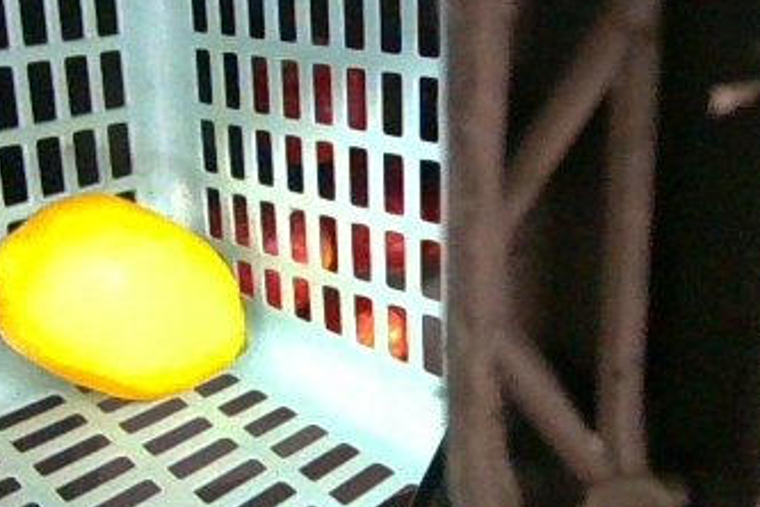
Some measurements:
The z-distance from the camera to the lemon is 11.4 inches.
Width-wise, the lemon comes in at 2.4 inches.
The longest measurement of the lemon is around 3.3 inches.
